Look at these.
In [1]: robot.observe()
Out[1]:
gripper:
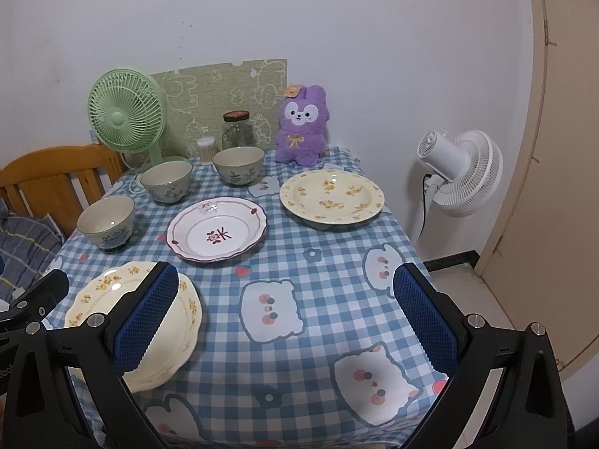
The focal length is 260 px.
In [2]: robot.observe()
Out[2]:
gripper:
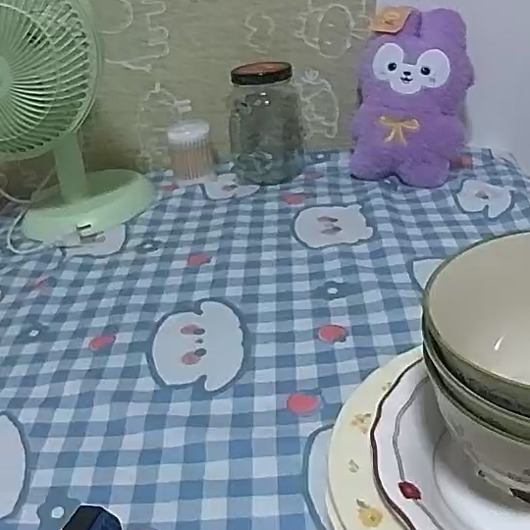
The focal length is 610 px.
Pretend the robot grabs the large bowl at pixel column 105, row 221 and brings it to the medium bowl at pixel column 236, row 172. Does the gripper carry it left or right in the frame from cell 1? Right.
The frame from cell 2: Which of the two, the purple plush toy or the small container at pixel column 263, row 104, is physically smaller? The small container.
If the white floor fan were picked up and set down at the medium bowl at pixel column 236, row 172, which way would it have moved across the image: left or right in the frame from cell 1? Left.
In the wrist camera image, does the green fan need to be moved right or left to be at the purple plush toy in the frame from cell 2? Right.
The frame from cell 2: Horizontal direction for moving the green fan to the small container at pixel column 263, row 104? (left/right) Right.
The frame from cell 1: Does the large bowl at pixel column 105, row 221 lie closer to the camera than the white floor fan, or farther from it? Closer.
